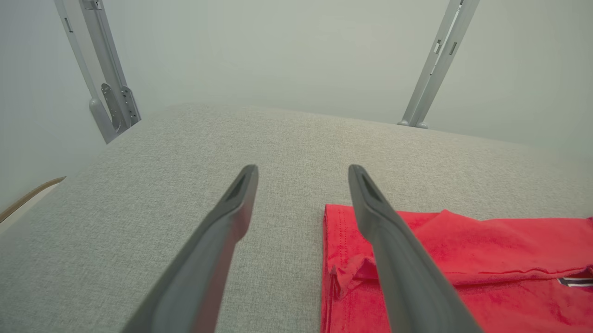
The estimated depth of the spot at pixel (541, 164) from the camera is 387 millimetres.
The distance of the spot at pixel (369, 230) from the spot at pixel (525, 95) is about 936 millimetres.
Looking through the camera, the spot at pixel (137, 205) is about 238 millimetres away.
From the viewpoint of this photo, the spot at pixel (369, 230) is 80 millimetres away.
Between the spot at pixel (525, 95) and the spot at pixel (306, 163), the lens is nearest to the spot at pixel (306, 163).
